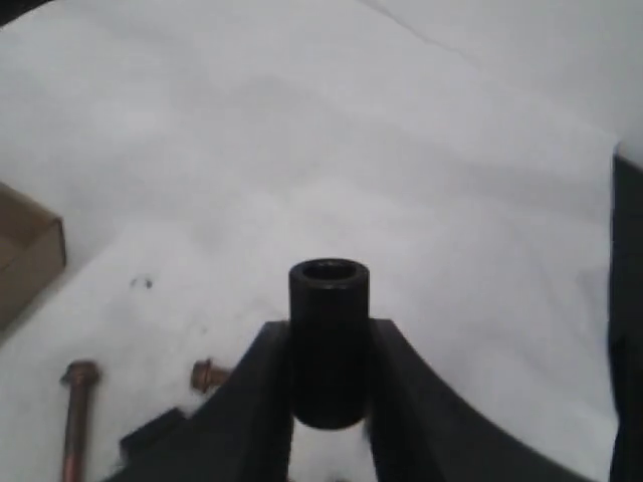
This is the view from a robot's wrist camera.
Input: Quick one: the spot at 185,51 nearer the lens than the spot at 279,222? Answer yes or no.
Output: No.
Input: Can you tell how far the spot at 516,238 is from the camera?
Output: 0.412 m.
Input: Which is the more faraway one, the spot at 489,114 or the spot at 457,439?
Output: The spot at 489,114.
